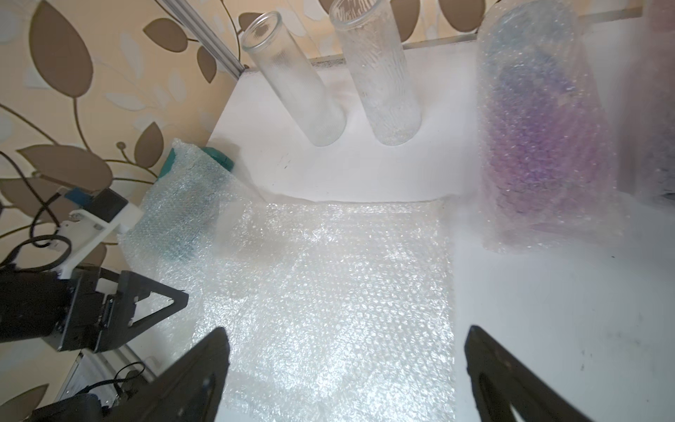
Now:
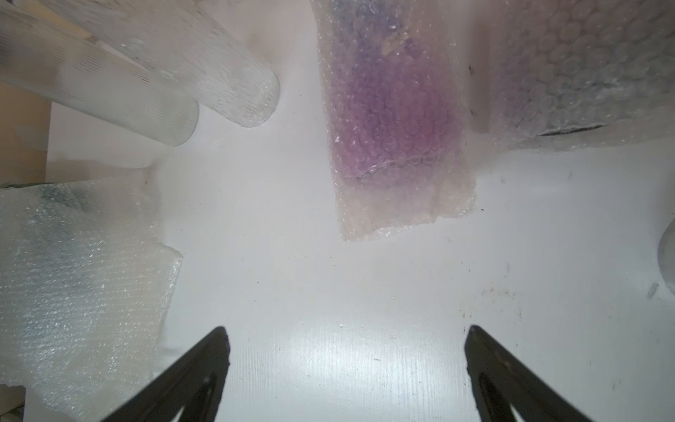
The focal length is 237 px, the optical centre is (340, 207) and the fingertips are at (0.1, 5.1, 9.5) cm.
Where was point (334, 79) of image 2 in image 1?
[508, 115]
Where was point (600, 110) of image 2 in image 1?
out of view
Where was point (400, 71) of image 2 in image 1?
[575, 117]
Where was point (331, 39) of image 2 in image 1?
[506, 90]
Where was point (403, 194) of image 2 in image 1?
[557, 207]
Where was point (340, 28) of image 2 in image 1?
[518, 83]
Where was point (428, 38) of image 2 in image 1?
[595, 101]
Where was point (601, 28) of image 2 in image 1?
out of view
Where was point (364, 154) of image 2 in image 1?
[535, 168]
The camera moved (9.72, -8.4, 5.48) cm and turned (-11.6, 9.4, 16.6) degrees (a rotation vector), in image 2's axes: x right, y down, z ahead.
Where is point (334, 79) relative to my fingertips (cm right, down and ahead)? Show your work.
Same point in image 1: (508, 115)
Lens distortion: small
Without the rotation = (508, 115) rotated by (11.6, -9.4, -16.6) degrees = (432, 24)
Parallax in x = 432 - 334 = 98 px
Pixels from centre = 432 - 340 = 92 px
Depth = (focal length * move right - pixels from centre * move ahead) / parallax = (237 * 9.72 - 92 * 5.48) / 98 = (2303.64 - 504.16) / 98 = 1799.48 / 98 = 18.4 cm
Right of the camera ~ -0.5 cm
Down from the camera ~ -9.3 cm
Offset = (right, down, depth) - fingertips = (-0.5, -9.3, 18.4) - (0.1, 5.1, 9.5) = (-0.6, -14.4, 8.9) cm
Between the fingers? no
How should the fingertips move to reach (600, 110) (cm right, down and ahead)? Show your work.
Same point in image 1: out of view, so can't triangulate
Estimated depth ~ 13.3 cm
Right of the camera ~ 14.7 cm
Down from the camera ~ -5.1 cm
Offset = (right, down, depth) - fingertips = (14.7, -5.1, 13.3) - (0.1, 5.1, 9.5) = (14.6, -10.2, 3.8) cm
Between the fingers? no
